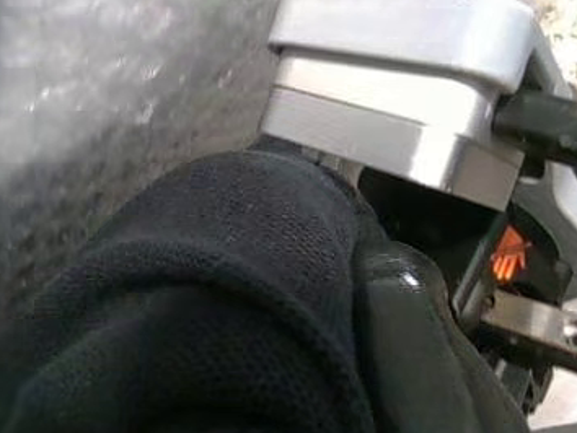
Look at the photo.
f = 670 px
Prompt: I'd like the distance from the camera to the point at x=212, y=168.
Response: around 9.4 centimeters

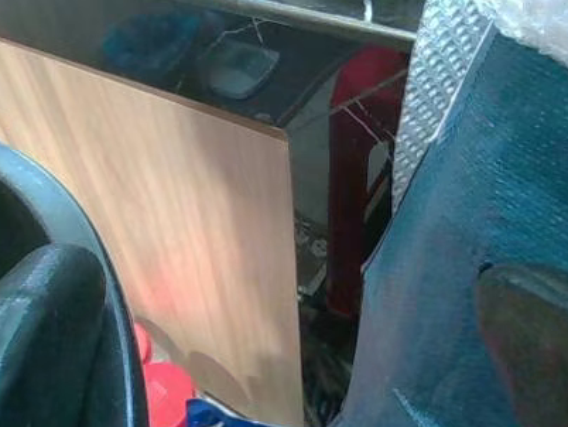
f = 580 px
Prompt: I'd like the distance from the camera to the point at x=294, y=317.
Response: around 62.1 centimeters

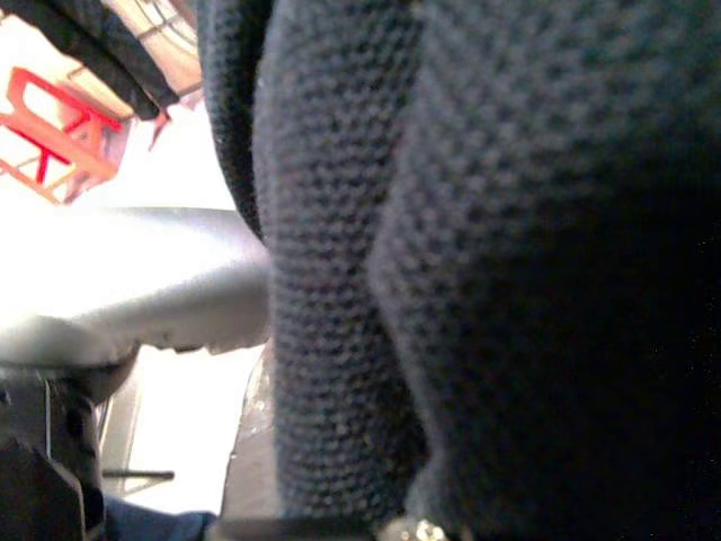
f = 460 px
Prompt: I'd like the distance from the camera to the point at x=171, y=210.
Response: around 22.6 centimeters

